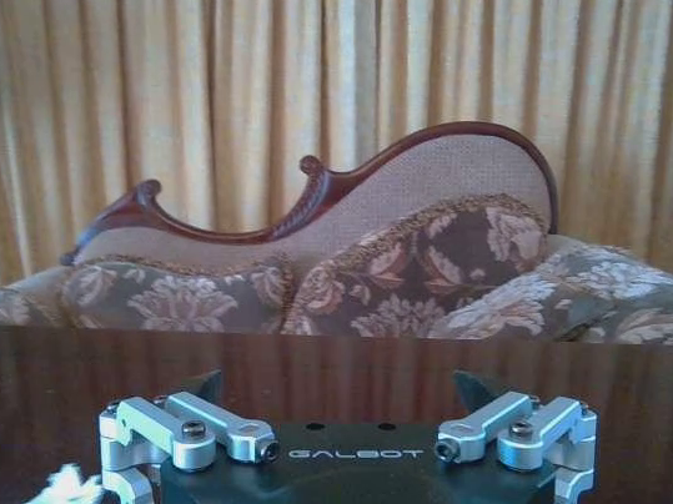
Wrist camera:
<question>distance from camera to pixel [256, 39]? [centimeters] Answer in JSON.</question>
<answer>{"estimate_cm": 207.6}</answer>
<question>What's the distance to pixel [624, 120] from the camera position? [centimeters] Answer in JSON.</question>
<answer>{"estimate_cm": 213.8}</answer>
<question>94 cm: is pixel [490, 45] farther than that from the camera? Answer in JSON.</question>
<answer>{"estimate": true}</answer>
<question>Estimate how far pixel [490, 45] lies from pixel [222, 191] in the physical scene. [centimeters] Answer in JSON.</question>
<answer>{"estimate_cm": 130.6}</answer>
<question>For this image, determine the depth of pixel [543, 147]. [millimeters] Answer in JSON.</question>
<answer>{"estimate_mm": 2128}</answer>
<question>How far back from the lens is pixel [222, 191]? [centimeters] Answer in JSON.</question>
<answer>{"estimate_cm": 221.9}</answer>
